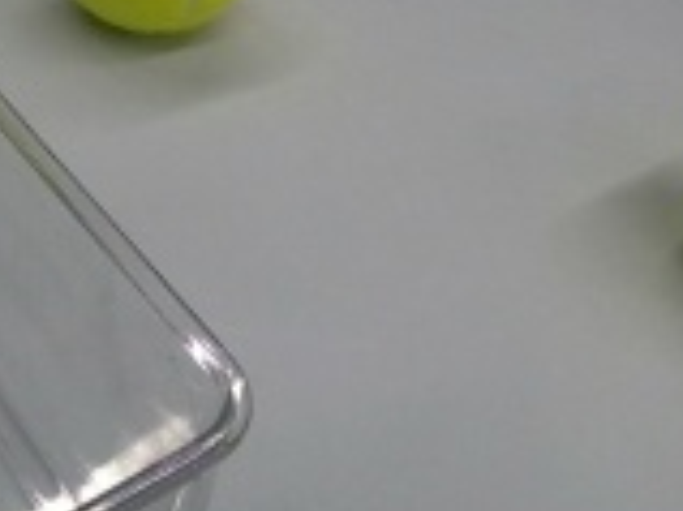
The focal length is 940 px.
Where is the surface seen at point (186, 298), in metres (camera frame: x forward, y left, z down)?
(0.222, 0.037, 0.010)

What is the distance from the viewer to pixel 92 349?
0.486ft

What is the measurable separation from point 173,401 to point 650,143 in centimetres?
23.2

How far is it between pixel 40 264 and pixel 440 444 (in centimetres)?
10.0

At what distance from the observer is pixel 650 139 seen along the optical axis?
1.041 ft

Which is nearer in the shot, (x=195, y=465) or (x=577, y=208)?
(x=195, y=465)

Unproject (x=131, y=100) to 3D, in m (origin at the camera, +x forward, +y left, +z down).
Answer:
(0.269, 0.062, -0.046)

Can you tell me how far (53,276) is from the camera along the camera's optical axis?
0.151m

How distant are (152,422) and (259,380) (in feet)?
0.237

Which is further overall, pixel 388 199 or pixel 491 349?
pixel 388 199

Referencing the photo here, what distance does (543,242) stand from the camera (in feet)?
0.878

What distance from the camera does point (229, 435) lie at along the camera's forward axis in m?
0.112

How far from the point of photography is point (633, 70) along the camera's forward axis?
13.69 inches

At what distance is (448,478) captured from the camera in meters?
0.204

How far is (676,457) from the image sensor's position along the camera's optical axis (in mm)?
224

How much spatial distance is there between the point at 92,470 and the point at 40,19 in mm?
163

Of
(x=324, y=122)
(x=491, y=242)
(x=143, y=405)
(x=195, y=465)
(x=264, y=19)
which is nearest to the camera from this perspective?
(x=195, y=465)

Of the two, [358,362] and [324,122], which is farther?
[324,122]

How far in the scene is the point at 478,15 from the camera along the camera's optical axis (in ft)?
1.155

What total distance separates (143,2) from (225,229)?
78 millimetres

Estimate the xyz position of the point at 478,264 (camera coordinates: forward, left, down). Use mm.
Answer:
(254, -36, 2)

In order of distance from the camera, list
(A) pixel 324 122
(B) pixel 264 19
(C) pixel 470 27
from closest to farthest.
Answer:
(A) pixel 324 122 < (B) pixel 264 19 < (C) pixel 470 27

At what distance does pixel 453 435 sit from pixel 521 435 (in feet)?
0.054
